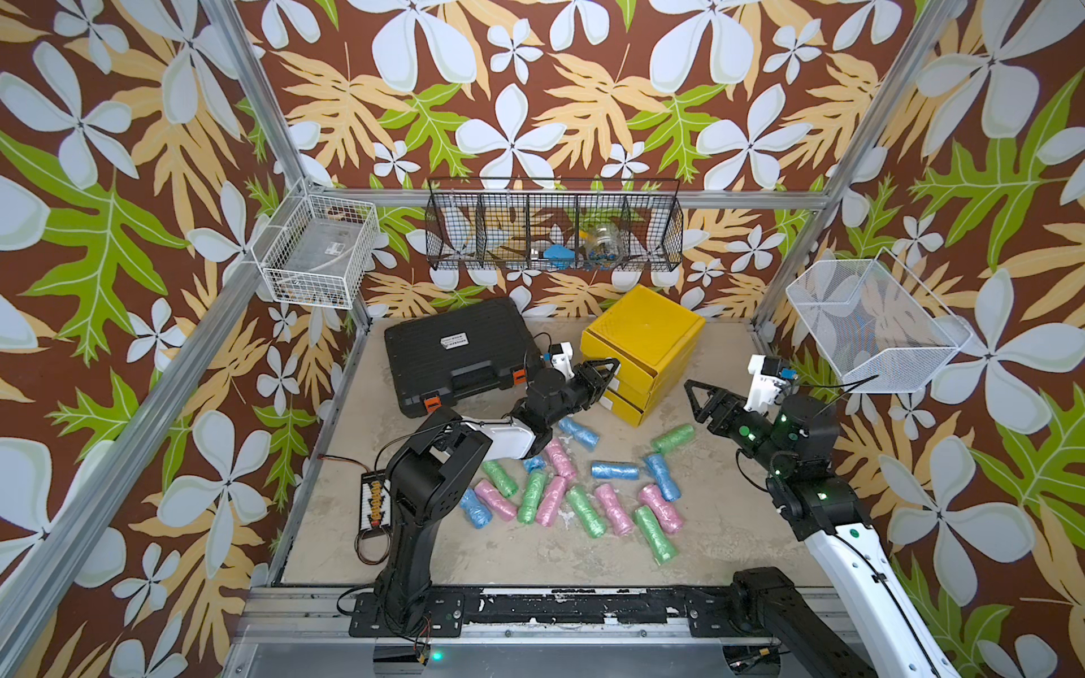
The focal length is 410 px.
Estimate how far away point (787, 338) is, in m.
1.15
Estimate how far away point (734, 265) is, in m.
1.12
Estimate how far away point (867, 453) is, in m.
0.86
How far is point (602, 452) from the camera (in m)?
0.97
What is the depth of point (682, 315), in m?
0.94
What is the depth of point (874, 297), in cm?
84.0
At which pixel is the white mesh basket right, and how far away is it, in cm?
(878, 327), 83.0 cm
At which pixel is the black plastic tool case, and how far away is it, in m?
(439, 360), 1.057 m
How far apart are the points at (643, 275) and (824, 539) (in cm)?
80.8
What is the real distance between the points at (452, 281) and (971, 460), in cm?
112.2
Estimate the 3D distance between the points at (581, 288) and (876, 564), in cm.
87.9
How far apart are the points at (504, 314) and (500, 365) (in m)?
0.20
